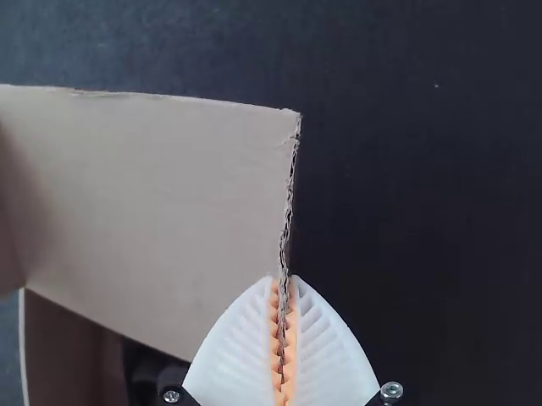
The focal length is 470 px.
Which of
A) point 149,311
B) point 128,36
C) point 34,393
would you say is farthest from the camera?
point 128,36

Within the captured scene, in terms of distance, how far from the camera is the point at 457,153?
260mm

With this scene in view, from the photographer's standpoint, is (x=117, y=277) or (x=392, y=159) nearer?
(x=117, y=277)

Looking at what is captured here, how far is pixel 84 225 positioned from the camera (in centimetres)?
20.7

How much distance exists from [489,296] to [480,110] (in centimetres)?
11.4

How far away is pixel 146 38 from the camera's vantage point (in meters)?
0.322

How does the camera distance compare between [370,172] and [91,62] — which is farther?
[91,62]

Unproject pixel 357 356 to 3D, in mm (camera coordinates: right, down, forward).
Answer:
(23, 41, 126)

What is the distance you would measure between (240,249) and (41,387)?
0.663ft

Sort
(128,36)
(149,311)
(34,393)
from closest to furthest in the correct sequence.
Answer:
(149,311) → (34,393) → (128,36)

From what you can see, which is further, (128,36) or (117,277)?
(128,36)

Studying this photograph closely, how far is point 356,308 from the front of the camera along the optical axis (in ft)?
0.911

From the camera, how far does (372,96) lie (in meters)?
0.275

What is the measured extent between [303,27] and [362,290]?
0.571ft

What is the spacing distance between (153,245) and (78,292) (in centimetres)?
6.8

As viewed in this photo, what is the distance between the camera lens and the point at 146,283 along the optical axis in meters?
0.203

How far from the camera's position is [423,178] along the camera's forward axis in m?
0.267

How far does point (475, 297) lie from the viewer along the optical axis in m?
0.256

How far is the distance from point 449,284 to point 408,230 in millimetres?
42

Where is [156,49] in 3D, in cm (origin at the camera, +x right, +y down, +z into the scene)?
(-9.0, -12.3, 31.9)

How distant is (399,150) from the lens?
0.271 metres

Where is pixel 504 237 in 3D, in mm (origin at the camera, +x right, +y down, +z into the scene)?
(137, 15, 252)

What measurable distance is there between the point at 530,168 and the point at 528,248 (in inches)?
1.93
